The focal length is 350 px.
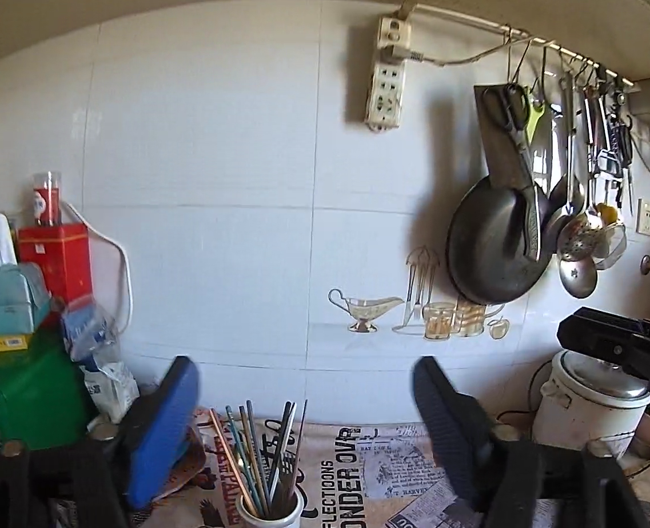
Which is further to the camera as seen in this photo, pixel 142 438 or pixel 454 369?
pixel 454 369

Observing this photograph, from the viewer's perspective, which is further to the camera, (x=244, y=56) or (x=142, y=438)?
(x=244, y=56)

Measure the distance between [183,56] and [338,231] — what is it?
0.415 m

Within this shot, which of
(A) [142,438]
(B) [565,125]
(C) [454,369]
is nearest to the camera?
(A) [142,438]

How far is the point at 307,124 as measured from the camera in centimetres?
53.9

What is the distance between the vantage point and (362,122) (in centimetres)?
54.2

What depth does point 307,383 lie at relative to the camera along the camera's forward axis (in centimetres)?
63.3

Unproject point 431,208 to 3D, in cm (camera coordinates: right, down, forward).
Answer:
(18.2, -9.5, 57.7)

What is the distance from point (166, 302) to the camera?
23.13 inches

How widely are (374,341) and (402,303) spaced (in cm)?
8.5

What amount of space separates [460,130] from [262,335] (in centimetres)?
50.4

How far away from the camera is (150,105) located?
0.515 metres

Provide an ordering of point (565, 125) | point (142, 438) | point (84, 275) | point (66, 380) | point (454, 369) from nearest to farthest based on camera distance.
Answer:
point (142, 438), point (66, 380), point (565, 125), point (84, 275), point (454, 369)

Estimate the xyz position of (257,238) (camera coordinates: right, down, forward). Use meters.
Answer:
(-0.111, -0.043, 0.574)

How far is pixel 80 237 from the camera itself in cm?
52.3

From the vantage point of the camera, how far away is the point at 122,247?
22.12 inches

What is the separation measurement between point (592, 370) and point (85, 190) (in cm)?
101.6

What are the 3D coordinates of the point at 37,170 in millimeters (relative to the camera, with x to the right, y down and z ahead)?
(-579, -195, 517)

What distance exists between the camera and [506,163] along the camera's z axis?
0.485 m

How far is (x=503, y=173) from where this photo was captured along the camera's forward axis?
0.489 metres

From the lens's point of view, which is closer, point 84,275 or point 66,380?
point 66,380

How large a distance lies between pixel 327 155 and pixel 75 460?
0.543 meters

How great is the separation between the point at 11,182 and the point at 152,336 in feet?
1.563
